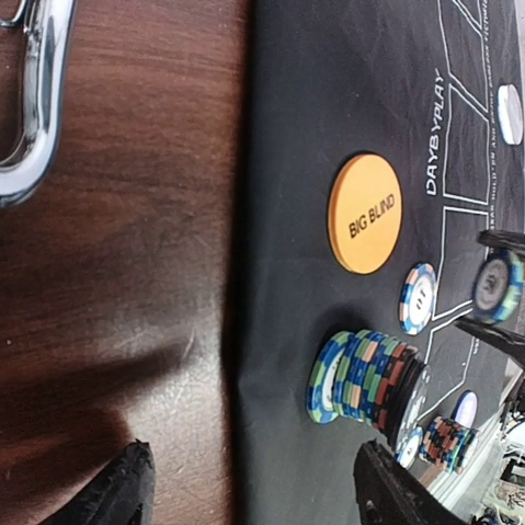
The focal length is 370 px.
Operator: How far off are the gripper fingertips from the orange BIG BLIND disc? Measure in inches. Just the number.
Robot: 4.1
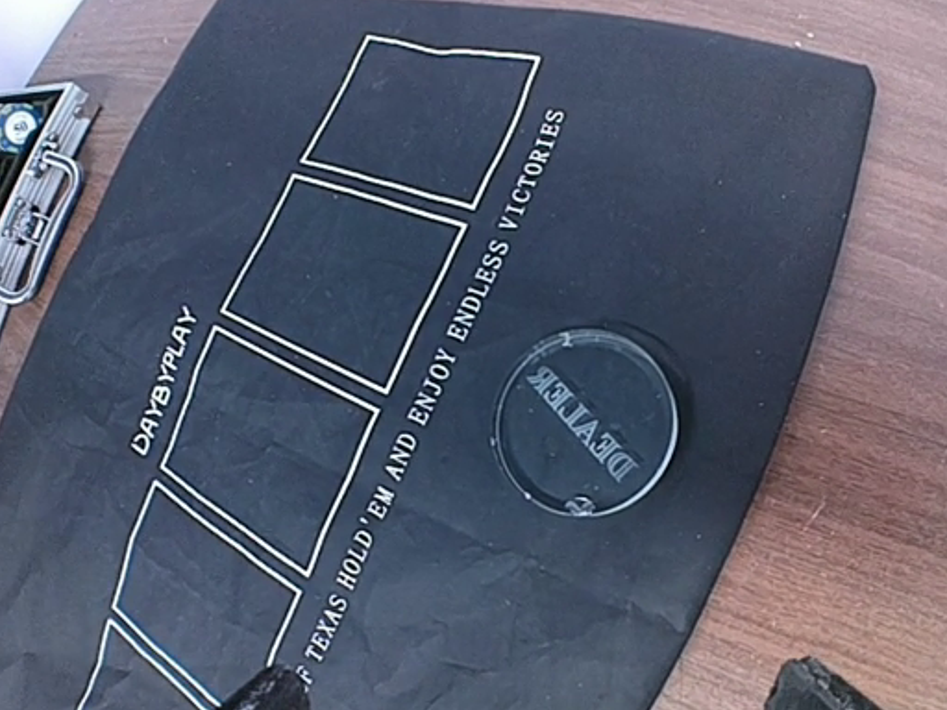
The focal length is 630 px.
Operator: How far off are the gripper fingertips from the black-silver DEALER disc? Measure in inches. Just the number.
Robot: 4.5
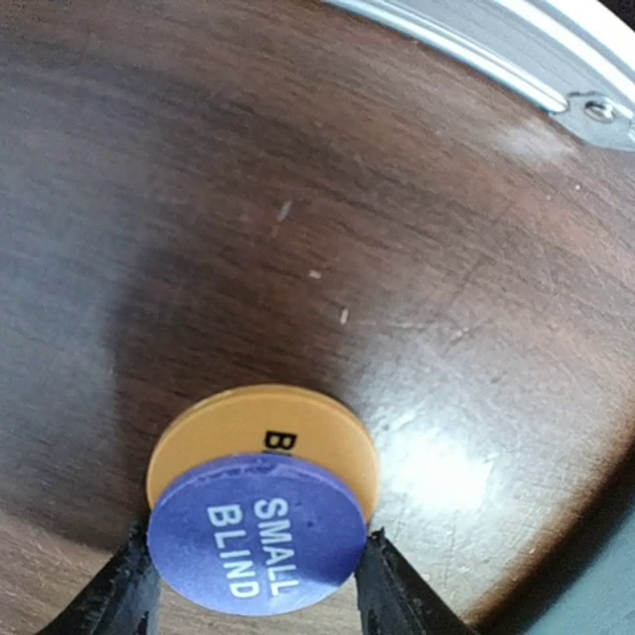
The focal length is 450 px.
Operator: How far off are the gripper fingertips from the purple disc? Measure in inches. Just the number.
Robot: 0.7
